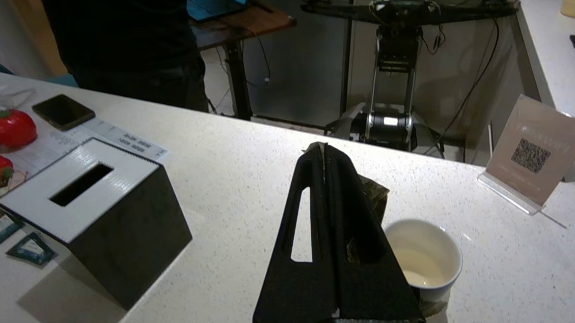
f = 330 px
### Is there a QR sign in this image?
yep

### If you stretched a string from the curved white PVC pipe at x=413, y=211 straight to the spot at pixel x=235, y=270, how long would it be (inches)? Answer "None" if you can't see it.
None

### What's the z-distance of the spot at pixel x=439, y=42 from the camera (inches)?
53.7

